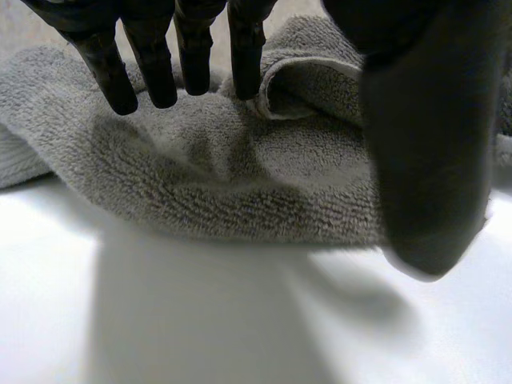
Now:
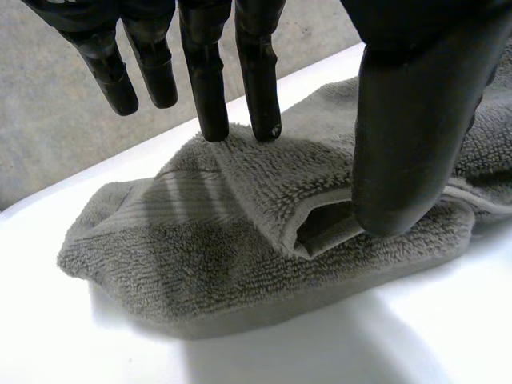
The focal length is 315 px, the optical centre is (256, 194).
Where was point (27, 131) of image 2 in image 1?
out of view
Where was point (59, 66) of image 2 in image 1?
out of view
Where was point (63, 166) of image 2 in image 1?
out of view
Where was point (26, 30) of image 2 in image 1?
out of view
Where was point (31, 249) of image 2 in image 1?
out of view
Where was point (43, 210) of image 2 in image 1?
out of view
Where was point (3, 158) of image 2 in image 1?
out of view
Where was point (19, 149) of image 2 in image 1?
out of view
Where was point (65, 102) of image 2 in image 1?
out of view
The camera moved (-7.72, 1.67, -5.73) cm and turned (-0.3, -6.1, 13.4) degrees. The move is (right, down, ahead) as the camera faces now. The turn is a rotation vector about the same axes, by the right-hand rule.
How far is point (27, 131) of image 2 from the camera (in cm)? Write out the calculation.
Match in image 1: out of view, so can't triangulate
Depth by eye ~ 62.9 cm
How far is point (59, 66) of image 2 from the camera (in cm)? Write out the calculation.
Match in image 1: out of view, so can't triangulate
Depth by eye ~ 60.8 cm
